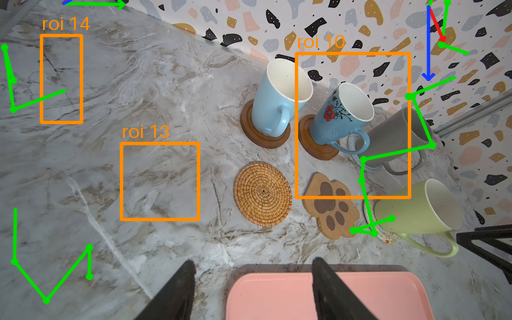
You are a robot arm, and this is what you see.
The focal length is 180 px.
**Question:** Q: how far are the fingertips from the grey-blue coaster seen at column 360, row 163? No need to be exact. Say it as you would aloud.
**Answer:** Forty-two centimetres

